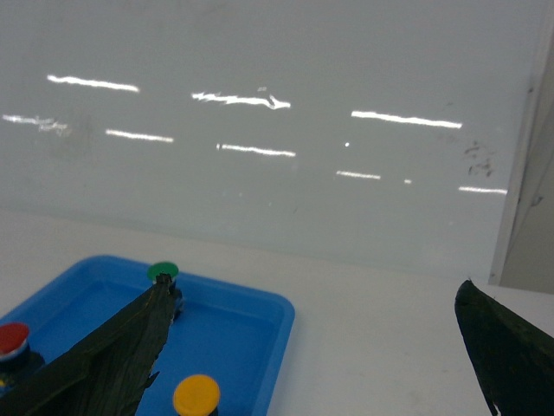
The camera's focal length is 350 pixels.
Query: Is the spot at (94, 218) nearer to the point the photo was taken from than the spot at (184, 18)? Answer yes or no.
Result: No
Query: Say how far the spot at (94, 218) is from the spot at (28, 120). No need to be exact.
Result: 9 inches
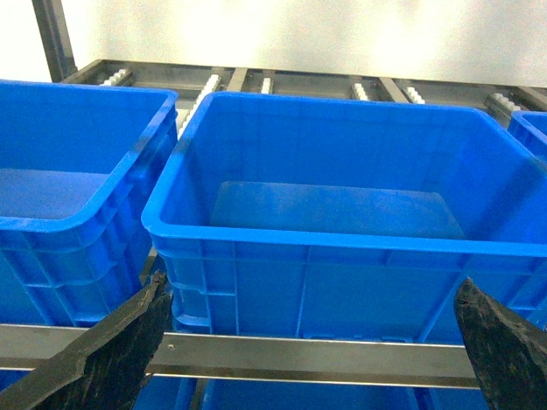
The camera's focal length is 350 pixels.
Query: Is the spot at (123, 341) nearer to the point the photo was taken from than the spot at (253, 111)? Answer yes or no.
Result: Yes
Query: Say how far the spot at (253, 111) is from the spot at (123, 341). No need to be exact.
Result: 20 inches
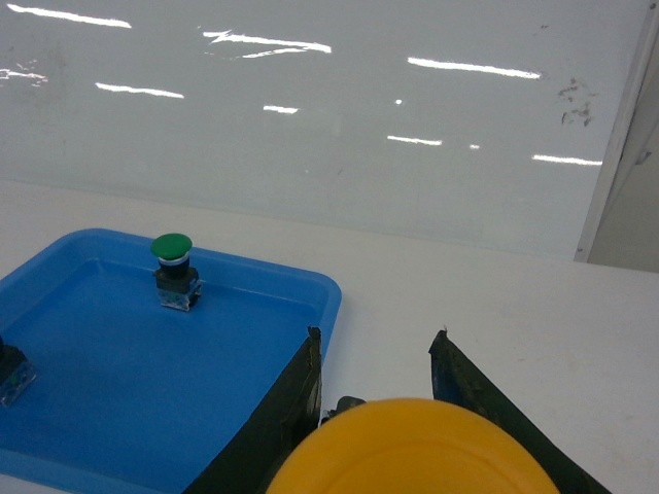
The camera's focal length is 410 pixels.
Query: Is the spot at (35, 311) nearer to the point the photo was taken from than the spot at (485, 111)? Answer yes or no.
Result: Yes
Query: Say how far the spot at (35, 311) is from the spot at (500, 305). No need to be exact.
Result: 20 inches
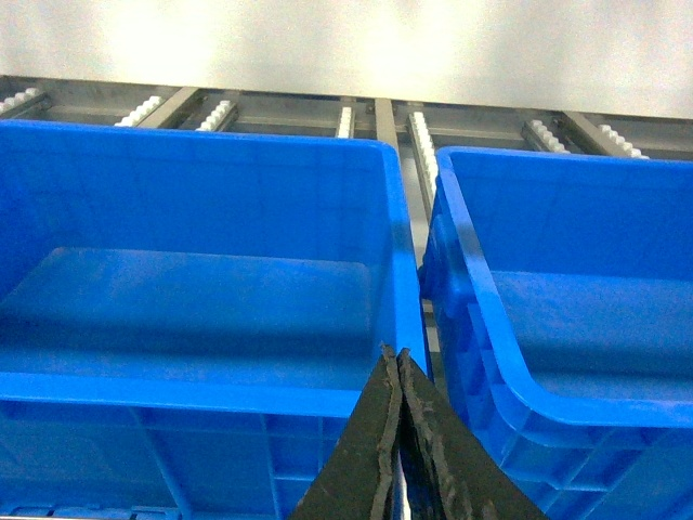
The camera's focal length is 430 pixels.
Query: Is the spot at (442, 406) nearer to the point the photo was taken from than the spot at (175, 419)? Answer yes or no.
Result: Yes
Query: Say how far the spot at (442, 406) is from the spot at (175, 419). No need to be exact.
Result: 7 inches
